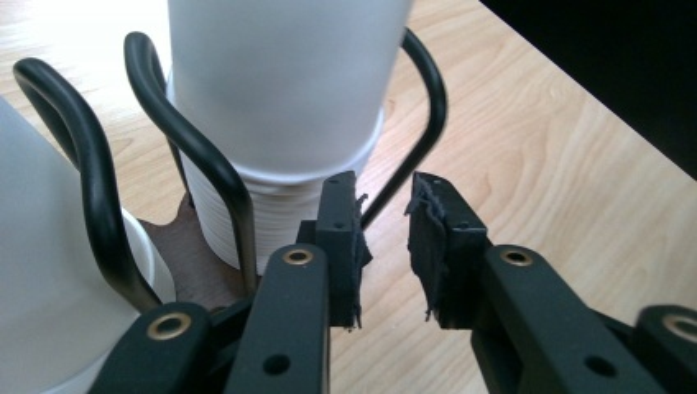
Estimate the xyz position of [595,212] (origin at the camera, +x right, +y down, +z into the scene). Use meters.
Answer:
(0.210, 0.014, 0.297)

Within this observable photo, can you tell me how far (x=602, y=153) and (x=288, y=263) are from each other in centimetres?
37.9

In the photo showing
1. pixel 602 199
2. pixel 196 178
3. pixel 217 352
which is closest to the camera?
pixel 217 352

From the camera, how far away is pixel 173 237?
0.190m

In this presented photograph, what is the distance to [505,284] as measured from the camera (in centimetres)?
6.5

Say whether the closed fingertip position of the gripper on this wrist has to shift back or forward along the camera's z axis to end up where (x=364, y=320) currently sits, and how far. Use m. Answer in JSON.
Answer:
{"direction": "forward", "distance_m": 0.093}

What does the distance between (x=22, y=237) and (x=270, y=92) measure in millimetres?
61

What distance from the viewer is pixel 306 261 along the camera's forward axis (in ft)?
0.235

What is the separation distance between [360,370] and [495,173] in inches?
7.46

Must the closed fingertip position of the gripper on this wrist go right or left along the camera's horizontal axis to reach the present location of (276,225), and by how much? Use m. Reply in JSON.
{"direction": "left", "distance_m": 0.035}

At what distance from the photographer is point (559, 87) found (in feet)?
1.255

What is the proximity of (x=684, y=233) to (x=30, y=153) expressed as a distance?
0.438 metres

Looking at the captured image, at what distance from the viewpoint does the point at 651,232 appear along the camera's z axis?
0.996ft

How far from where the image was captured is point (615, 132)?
366mm

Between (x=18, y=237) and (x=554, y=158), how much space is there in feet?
1.175

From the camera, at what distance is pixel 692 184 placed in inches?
13.87

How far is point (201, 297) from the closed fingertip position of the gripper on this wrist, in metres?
0.116

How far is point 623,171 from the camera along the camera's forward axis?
335mm

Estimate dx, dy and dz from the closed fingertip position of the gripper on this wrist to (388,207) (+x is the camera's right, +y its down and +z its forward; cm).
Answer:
(1.9, 0.1, 13.6)

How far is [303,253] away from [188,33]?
57 mm

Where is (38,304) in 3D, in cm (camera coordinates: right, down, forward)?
(-7.5, 2.6, 8.6)

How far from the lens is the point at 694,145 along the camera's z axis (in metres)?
0.463

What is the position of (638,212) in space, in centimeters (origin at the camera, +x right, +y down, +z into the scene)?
(25.8, 1.4, 31.1)

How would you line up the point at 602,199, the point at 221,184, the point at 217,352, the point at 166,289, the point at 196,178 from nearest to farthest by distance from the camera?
1. the point at 217,352
2. the point at 221,184
3. the point at 196,178
4. the point at 166,289
5. the point at 602,199

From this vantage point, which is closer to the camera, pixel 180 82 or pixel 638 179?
pixel 180 82

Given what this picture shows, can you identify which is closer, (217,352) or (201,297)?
(217,352)

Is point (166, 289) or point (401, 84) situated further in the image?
point (401, 84)
